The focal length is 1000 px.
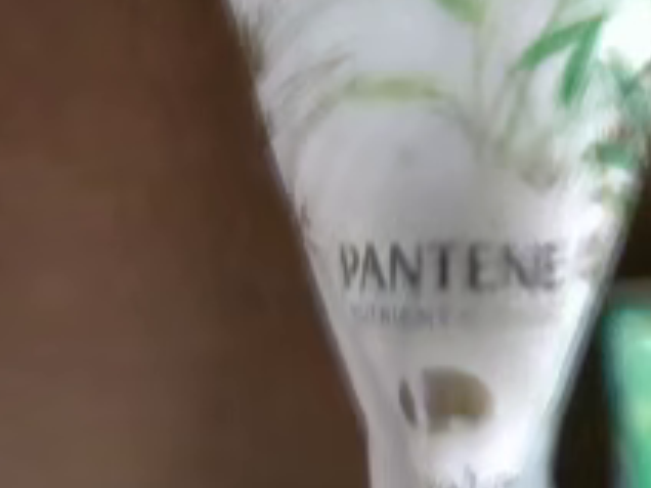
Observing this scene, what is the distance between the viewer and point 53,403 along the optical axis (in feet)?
0.59

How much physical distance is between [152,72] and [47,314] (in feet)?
0.15

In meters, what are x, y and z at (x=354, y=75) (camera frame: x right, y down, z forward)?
(0.004, -0.022, 0.132)

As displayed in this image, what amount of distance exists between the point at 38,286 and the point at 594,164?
0.321 feet

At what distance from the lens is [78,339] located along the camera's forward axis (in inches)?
7.02

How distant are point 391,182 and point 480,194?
0.039 ft

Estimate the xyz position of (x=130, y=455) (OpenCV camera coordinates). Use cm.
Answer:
(-3.3, 3.7, 18.2)

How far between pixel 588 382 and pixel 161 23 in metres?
0.09

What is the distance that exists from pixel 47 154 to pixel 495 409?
8.6 cm

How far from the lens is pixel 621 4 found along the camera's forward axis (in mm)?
126

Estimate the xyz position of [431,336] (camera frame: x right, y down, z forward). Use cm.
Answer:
(1.4, 1.2, 13.1)

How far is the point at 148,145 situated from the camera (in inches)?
6.71

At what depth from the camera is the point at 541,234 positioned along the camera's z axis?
0.13 metres

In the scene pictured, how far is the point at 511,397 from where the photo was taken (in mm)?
131

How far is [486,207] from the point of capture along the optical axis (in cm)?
12.7

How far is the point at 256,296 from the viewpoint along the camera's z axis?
0.17m

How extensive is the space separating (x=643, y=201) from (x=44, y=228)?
100mm

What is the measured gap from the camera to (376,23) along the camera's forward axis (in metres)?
0.13
